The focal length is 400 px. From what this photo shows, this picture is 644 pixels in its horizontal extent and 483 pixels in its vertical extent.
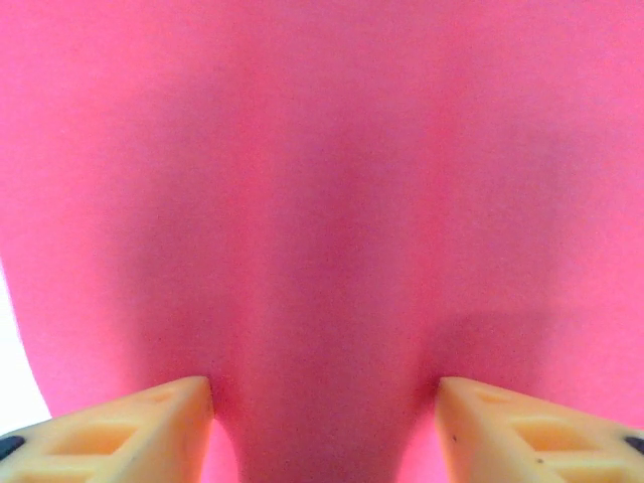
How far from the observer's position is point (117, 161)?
0.077 m

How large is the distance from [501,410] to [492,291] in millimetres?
23

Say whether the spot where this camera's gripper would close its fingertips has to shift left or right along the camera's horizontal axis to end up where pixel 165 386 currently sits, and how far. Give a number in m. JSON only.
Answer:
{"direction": "left", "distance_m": 0.034}

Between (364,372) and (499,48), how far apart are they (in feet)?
0.224

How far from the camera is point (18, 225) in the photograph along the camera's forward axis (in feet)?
0.270

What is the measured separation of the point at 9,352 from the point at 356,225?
0.283 ft

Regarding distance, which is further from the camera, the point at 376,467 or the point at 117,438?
the point at 376,467

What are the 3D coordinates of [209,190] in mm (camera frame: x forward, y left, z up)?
(77, 22, 11)

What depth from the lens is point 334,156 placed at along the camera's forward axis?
0.074 m

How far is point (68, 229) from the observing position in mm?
82

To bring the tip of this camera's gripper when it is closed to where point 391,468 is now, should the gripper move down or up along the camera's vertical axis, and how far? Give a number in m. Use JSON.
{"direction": "down", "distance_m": 0.018}

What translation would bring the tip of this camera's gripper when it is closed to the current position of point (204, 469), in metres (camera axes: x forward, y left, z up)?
(0.003, 0.030, -0.020)

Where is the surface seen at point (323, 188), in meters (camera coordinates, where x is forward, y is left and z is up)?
(0.076, 0.000, 0.011)

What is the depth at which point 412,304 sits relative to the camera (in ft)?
0.271

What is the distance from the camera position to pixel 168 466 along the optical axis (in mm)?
72

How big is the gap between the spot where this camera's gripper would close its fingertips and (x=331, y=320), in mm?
23

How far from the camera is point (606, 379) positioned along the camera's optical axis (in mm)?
90

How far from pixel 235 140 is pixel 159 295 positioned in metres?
0.037

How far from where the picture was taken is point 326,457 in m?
0.091

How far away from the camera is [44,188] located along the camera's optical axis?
3.15 inches

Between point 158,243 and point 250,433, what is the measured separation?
0.156 ft

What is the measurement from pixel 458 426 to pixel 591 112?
67mm

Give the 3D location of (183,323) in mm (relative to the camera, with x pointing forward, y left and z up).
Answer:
(86, 30, -17)

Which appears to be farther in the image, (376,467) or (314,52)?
(376,467)
